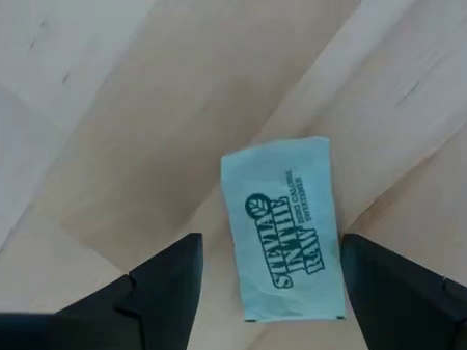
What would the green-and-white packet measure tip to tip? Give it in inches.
Around 2.4 inches
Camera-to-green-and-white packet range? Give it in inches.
Around 4.2 inches
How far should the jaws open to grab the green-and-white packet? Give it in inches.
Around 1.3 inches
